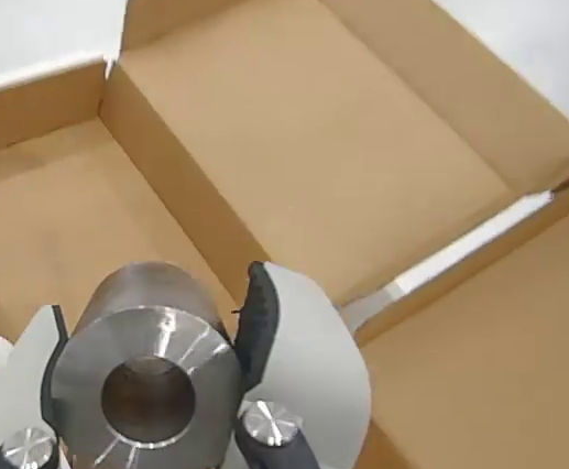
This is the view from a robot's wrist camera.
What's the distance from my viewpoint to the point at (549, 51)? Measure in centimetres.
about 239.1 centimetres
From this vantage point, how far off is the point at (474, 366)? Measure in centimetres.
about 37.3 centimetres
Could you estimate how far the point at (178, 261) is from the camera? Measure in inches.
about 18.3 inches
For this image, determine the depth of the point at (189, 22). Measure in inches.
about 20.5 inches
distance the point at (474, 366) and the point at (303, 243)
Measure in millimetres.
about 146 millimetres
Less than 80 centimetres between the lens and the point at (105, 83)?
yes
